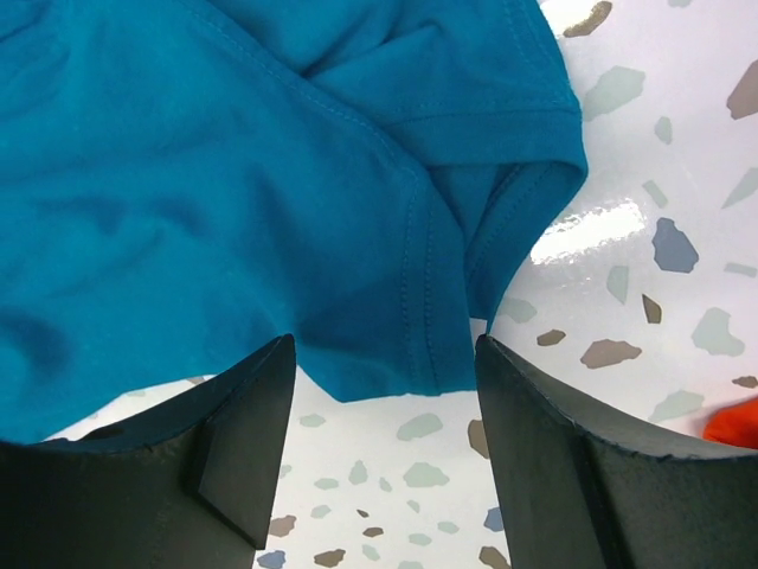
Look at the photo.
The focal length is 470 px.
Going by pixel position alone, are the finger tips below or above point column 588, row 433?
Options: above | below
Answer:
above
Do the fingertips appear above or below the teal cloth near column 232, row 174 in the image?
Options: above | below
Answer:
below
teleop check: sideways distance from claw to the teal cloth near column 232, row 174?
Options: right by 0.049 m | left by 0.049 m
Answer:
left by 0.049 m
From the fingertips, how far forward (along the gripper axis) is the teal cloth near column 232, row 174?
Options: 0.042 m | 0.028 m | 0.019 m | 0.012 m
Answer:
0.042 m
